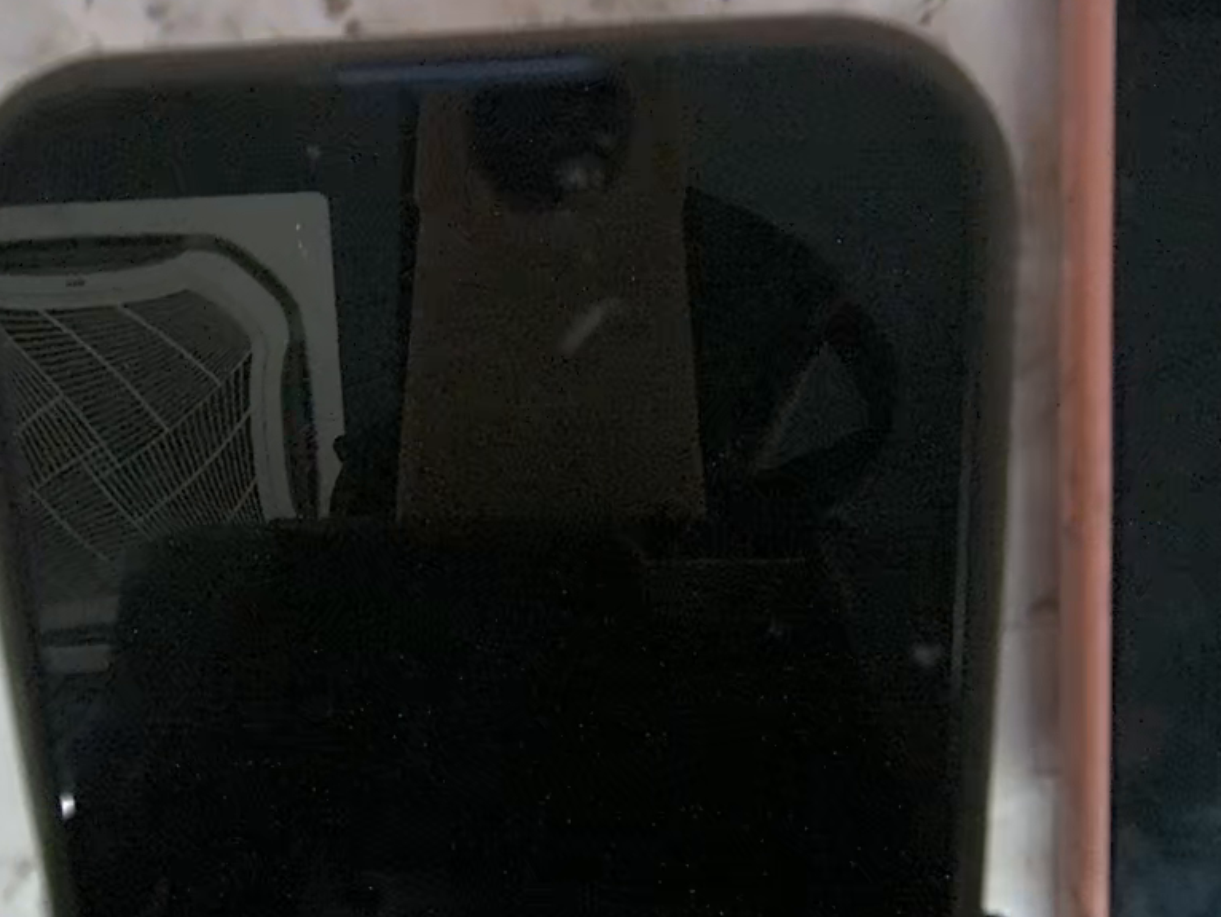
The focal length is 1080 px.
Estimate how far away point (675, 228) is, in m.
0.077
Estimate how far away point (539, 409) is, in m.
0.080
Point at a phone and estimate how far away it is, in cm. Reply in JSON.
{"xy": [673, 515], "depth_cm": 8.1}
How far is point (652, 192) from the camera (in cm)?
7.7
